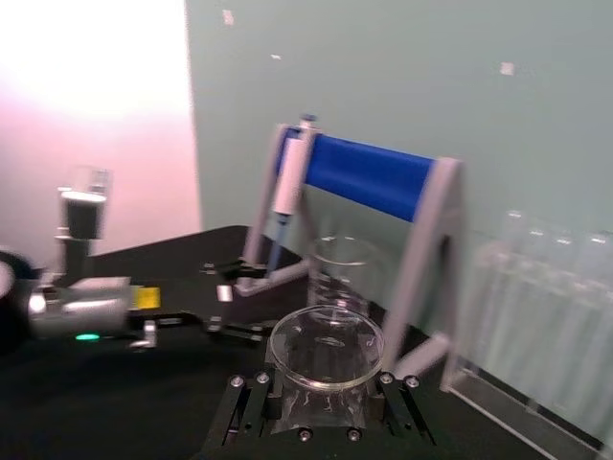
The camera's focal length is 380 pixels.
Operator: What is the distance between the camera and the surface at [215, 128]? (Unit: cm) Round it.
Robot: 95cm
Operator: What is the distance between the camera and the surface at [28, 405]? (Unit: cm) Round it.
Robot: 41cm
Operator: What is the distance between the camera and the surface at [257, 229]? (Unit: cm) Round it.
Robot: 59cm
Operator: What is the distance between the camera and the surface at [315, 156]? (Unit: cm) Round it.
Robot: 51cm
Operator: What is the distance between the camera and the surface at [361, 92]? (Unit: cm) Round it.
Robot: 55cm
